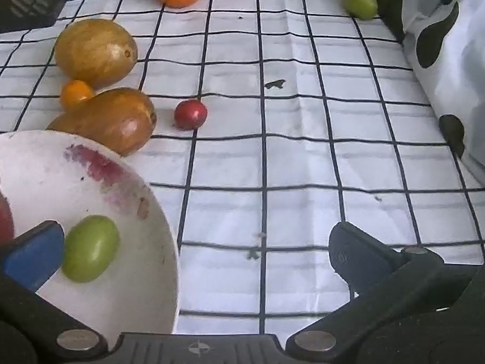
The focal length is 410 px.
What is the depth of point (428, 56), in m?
0.273
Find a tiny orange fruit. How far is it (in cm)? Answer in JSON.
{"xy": [78, 93], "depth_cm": 27.6}
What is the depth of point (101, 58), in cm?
28.2
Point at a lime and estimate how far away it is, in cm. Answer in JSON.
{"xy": [360, 1], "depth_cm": 34.4}
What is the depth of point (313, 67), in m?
0.308
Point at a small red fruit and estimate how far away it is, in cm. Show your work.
Location: (190, 114)
Edges: (173, 115), (207, 115)
Apparent span = 207 − 173 = 34 px
True span ≈ 2.2 cm
Distance = focal length × true span ÷ apparent span = 410 × 2.2 ÷ 34 = 26.5 cm
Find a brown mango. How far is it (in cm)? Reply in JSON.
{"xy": [112, 121], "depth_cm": 24.3}
